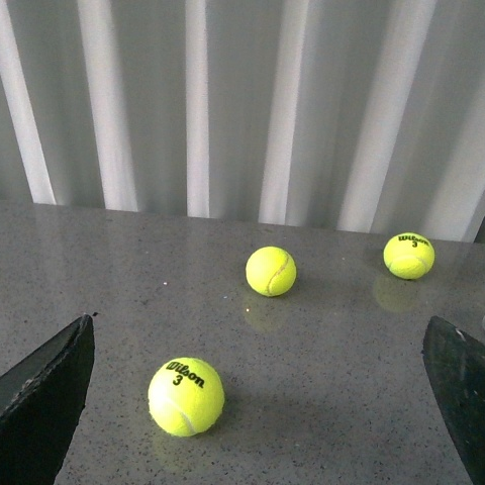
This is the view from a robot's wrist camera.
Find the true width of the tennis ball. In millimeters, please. Approx. 68 millimetres.
